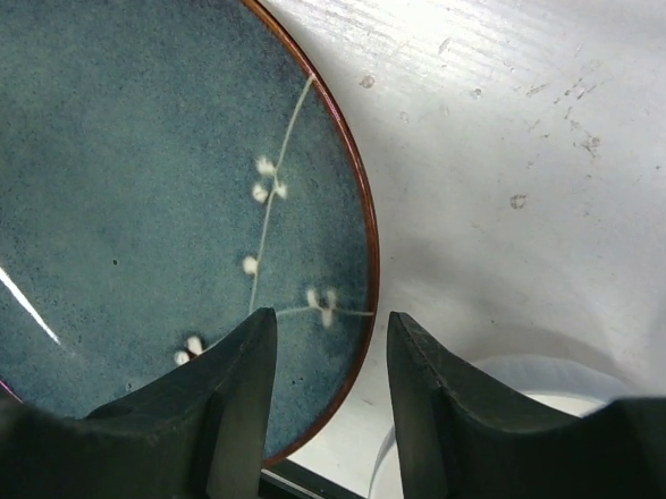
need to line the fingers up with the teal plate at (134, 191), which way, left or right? left
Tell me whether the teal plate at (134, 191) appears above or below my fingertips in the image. above
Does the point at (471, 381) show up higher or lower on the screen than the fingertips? lower
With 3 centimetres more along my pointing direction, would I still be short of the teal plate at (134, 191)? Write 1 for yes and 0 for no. 1
